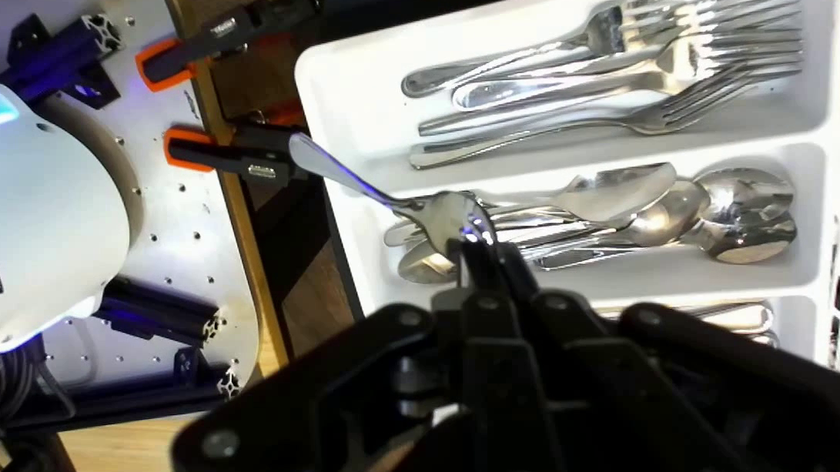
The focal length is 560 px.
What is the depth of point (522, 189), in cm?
36.9
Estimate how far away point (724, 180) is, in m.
0.34
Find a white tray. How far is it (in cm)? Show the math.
Location: (777, 130)
Opposite edges: (316, 47), (835, 159)
Size in pixels = √((835 - 316)² + (159 - 47)²) = 531 px
Actual size ≈ 28.5 cm
Distance = focal length × actual size / size in pixels = 560 × 28.5 / 531 = 30.1 cm
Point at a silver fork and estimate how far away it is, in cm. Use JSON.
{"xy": [701, 53], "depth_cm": 31.2}
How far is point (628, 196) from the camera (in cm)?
34.0
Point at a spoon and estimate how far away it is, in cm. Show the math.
Location: (749, 193)
Opposite edges: (744, 168), (744, 225)
Size in pixels = 225 - 168 = 57 px
Actual size ≈ 3.5 cm
Distance = focal length × actual size / size in pixels = 560 × 3.5 / 57 = 34.4 cm
